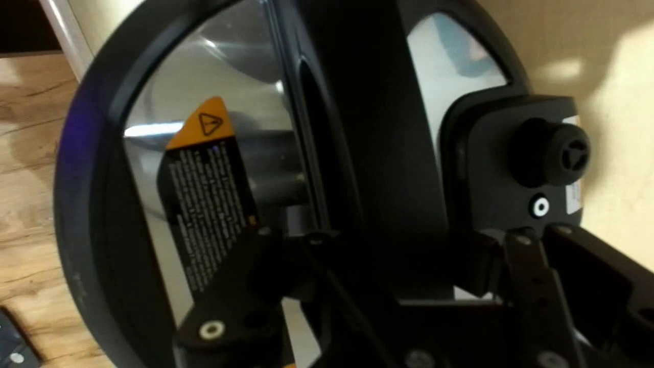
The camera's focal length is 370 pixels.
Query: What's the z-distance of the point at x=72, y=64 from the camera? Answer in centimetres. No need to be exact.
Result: About 25 centimetres from the camera.
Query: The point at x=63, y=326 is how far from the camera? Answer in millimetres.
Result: 1331 millimetres or so.
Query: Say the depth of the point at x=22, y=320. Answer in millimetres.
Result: About 1324 millimetres.
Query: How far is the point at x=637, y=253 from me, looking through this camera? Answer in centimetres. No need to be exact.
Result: Close to 29 centimetres.
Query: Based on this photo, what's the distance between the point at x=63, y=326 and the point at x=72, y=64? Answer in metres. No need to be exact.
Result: Around 1.45 metres.
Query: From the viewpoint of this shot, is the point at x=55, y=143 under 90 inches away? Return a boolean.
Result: True
